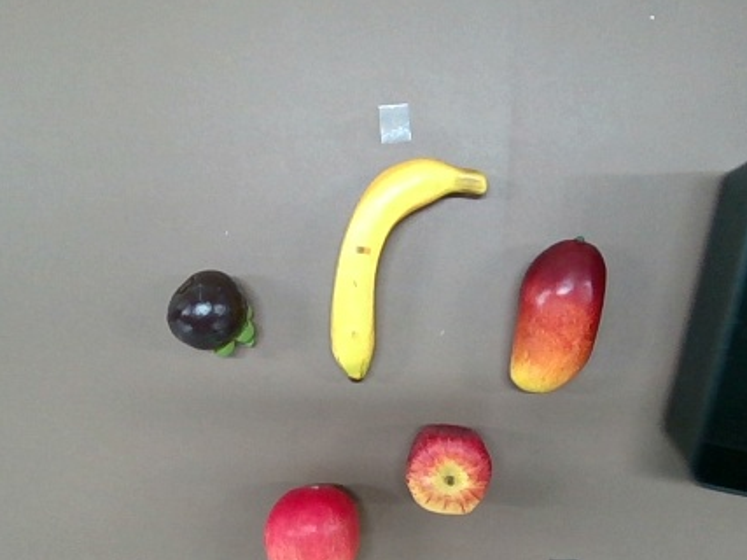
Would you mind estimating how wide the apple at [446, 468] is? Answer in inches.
2.5 in

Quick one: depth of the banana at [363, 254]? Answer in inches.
20.3 in

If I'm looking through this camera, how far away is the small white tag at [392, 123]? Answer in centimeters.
53.8 cm

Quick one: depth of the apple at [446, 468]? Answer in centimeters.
50.7 cm

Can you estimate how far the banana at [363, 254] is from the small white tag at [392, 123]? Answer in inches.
4.4 in

